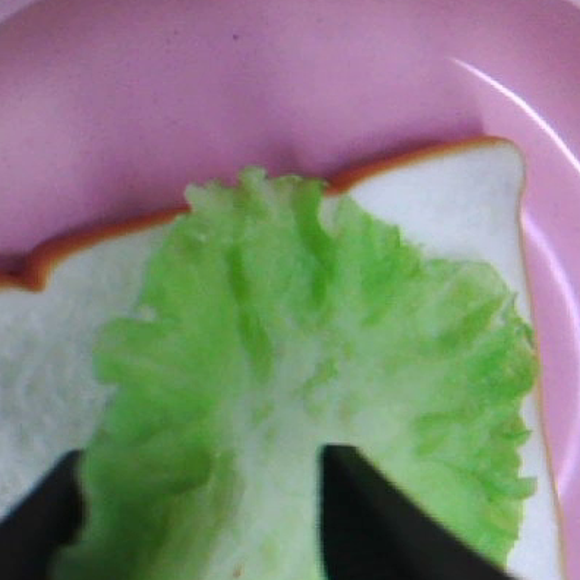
What's the range from the camera to the green lettuce leaf near (289, 330) (cm)? Round it. Number only.
Answer:
14
Along the gripper's axis, how far is the round pink plate near (71, 107) ahead of the jaws (cm)? Round it. Number only.
Answer:
4
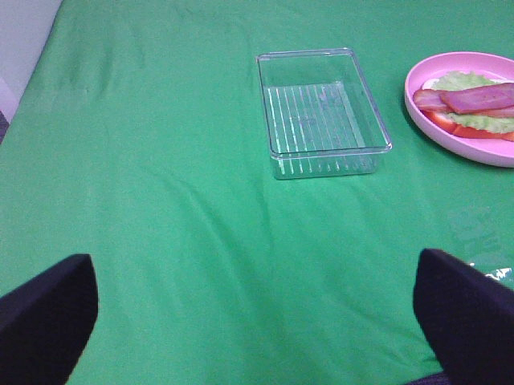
What's the range from the camera to the round pink plate near (490, 151) (cm)? Round it. Number only.
Answer:
45
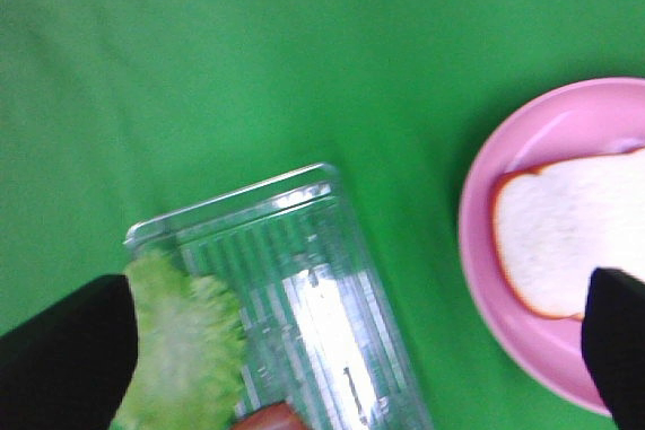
What's the range from the camera to the round pink plate near (611, 114) (cm)? Round it. Number only.
Answer:
37
